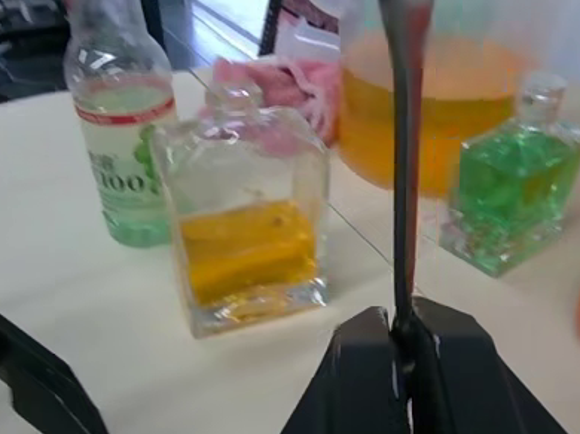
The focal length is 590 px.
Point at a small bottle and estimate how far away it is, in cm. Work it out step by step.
Location: (516, 171)
Endpoints: (483, 270), (550, 75)
Span in pixels = sqrt((550 - 483)^2 + (270 - 75)^2) = 206 px
Physical span: about 14.1 cm
Depth = focal length * physical span / span in pixels = 590 * 14.1 / 206 = 40.4 cm
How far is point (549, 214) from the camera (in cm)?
44.8
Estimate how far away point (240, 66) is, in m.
0.586
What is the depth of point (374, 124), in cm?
49.0
